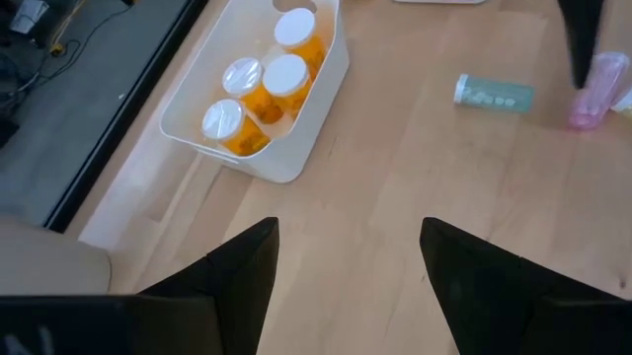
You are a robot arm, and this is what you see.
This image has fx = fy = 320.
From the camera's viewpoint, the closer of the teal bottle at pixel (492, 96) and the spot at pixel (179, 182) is the teal bottle at pixel (492, 96).
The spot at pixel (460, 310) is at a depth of 81 mm.
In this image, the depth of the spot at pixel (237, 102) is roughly 329 mm.
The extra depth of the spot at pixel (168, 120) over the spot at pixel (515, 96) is 45 mm.
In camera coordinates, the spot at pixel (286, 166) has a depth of 319 mm.
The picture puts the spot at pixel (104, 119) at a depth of 1940 mm.
